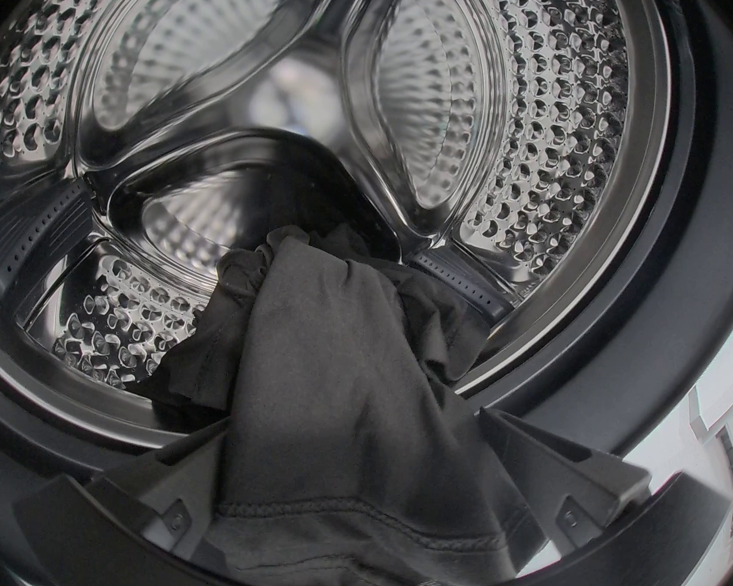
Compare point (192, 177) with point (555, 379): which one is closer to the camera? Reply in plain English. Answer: Point (555, 379) sits closer.
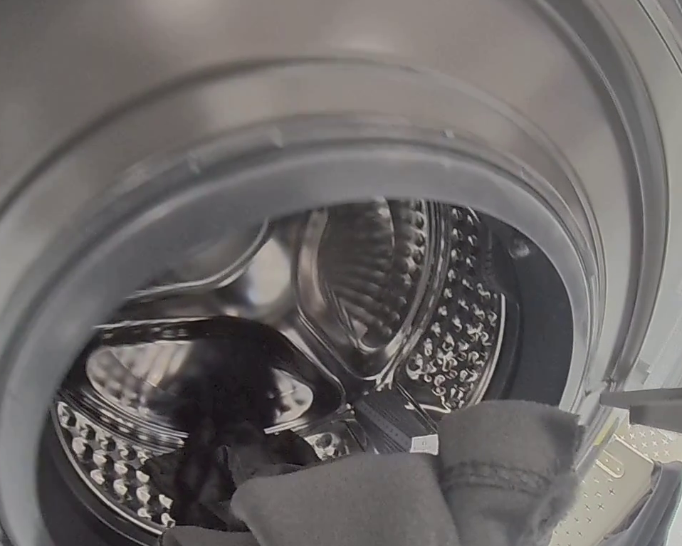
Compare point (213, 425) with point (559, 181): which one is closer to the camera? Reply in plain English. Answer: Point (559, 181) sits closer.
